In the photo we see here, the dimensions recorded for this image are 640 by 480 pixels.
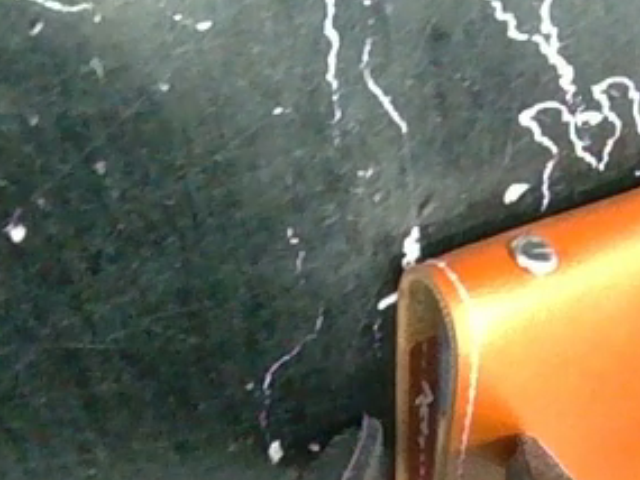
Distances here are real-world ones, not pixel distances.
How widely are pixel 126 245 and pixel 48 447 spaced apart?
2.8 centimetres

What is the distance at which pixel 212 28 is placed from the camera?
0.104 m

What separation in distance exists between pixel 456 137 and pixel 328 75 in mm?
23

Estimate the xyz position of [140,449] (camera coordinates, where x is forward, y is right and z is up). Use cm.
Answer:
(12.7, -2.3, -2.7)

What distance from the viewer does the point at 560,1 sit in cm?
12.5

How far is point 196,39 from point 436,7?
0.098 ft

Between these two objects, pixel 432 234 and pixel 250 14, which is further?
pixel 432 234

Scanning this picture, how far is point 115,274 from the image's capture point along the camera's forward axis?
0.369ft

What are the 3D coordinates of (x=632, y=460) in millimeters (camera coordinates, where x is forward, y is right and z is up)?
(160, 54, -38)

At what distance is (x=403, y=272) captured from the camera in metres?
0.135

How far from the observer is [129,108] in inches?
4.09

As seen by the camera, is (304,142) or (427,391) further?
(427,391)

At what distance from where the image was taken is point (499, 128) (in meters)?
0.131

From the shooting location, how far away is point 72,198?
0.346 feet

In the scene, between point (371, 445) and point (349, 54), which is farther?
point (371, 445)

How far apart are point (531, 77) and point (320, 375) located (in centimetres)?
5.0

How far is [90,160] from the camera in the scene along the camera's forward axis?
0.343 feet

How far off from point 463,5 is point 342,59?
0.017 meters

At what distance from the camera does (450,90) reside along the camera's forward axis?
0.123 m

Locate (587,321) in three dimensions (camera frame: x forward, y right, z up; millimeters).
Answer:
(137, 39, -12)

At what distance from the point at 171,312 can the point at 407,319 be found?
3.4 cm
